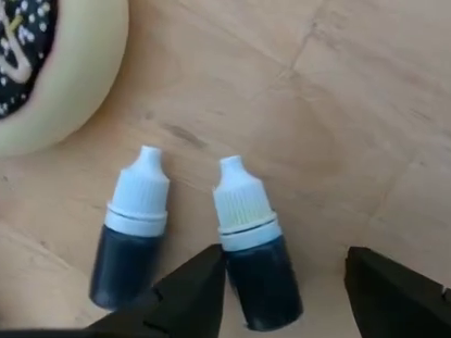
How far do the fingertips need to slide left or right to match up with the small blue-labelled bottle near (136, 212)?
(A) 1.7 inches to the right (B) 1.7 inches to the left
B
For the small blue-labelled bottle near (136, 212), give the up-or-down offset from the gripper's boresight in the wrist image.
0.6 inches up
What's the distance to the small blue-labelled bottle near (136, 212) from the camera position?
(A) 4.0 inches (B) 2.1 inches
A
